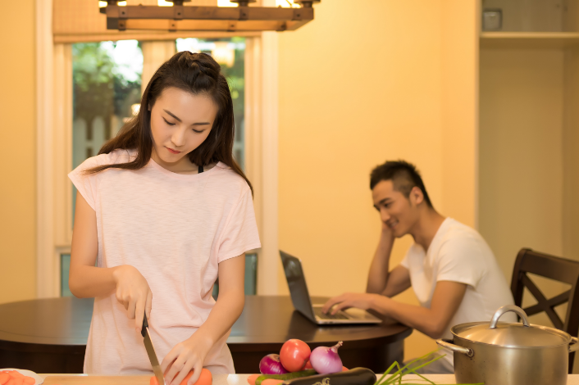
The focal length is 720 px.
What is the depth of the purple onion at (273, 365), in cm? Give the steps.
Endpoints: (259, 371), (286, 371)
Real span ≈ 5.4 cm
Span in the image = 286 - 259 = 27 px
Depth = focal length · real span / span in the image = 720 · 5.4 / 27 = 144.0 cm
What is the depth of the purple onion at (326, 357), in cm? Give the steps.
Endpoints: (309, 360), (341, 360)
Real span ≈ 6.1 cm
Span in the image = 341 - 309 = 32 px
Depth = focal length · real span / span in the image = 720 · 6.1 / 32 = 137.2 cm
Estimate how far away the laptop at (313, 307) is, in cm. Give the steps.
Endpoints: (280, 250), (381, 322)
Real span ≈ 46.2 cm
Span in the image = √((381 - 280)² + (322 - 250)²) = 124 px
Depth = focal length · real span / span in the image = 720 · 46.2 / 124 = 268.3 cm
